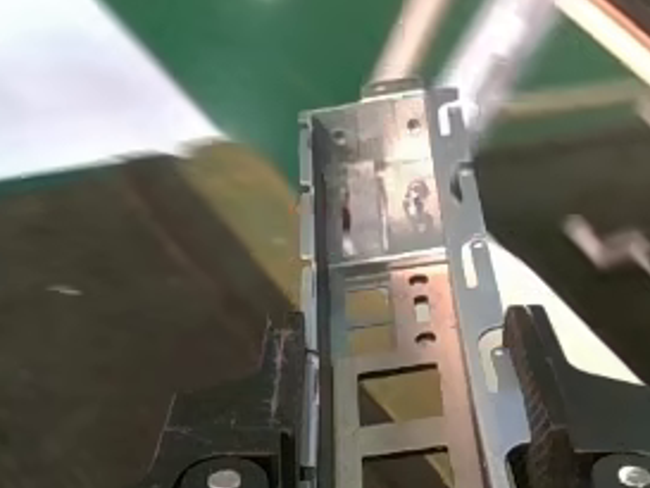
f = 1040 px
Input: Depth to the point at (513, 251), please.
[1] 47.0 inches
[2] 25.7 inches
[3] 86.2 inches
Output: 1
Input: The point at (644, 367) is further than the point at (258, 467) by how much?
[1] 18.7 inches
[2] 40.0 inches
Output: 2
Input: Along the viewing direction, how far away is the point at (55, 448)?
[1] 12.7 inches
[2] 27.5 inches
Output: 1
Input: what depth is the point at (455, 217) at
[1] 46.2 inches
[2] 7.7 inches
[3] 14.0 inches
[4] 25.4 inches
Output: 2
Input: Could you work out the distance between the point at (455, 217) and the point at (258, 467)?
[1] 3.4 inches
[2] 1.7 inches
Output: 1
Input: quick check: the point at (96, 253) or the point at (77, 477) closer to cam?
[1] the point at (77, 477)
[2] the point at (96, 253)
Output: 1
